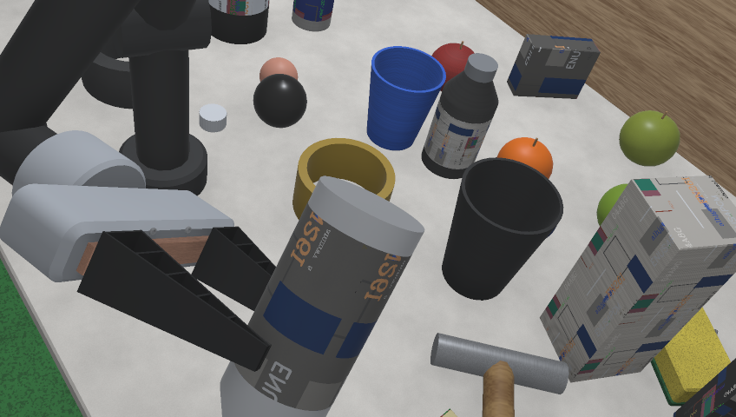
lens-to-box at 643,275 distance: 481 millimeters
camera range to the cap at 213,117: 696 millimeters
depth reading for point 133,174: 454 millimeters
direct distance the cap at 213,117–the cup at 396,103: 190 millimeters
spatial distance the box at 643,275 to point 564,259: 194 millimeters
